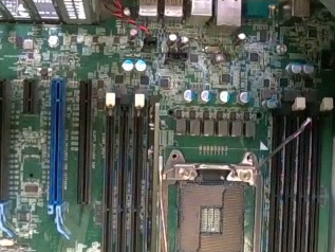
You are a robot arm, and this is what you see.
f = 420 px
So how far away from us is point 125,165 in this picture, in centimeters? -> I'd estimate 30.6 cm.
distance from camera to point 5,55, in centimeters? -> Roughly 30.1 cm from the viewpoint.
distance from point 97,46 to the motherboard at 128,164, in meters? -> They're about 0.091 m apart.
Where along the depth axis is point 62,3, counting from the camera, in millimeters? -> The camera is 265 mm from point 62,3.
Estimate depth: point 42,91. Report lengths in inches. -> I'd say 11.9 in.
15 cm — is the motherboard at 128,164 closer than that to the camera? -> No
